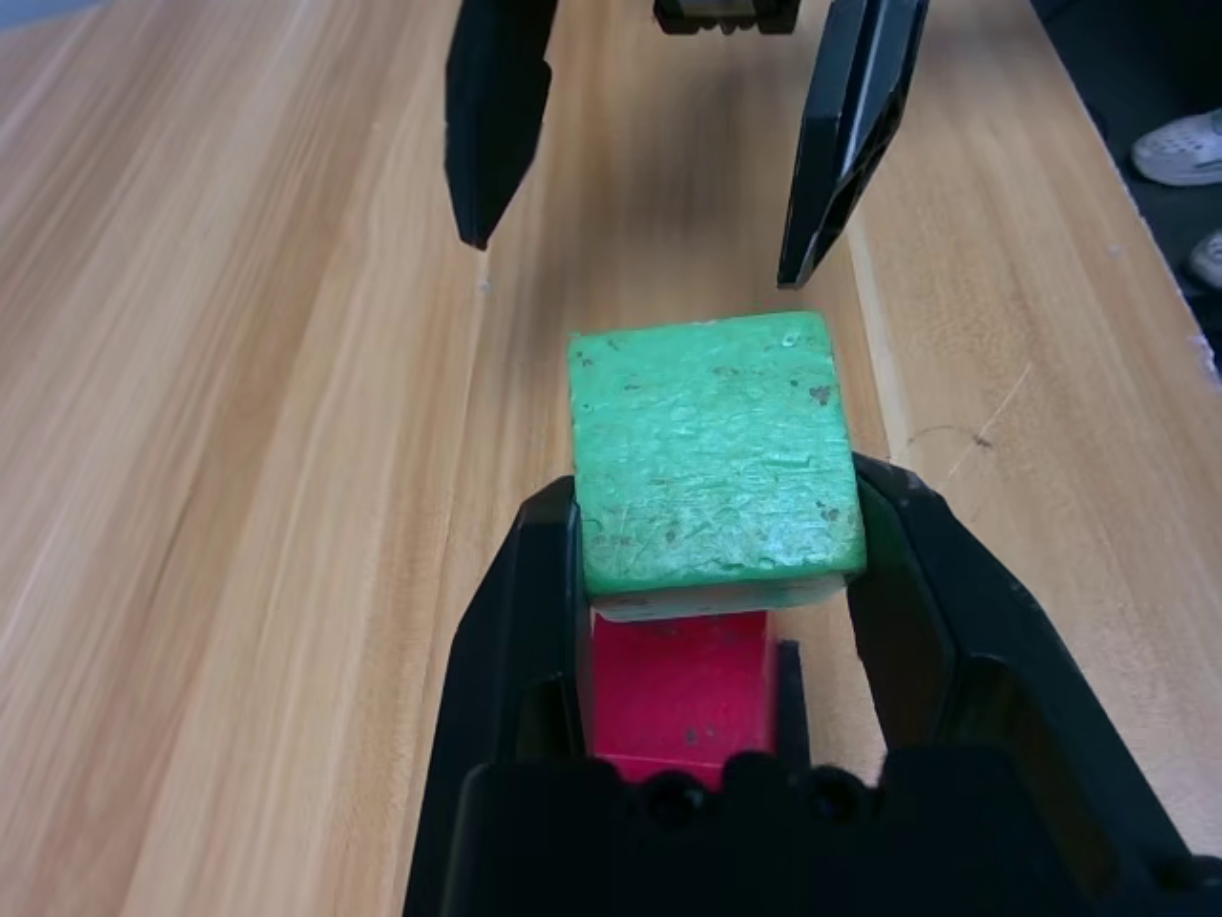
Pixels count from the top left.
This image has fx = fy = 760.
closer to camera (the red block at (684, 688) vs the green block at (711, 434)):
The green block.
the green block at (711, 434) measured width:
0.038m.
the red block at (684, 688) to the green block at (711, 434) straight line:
0.072m.
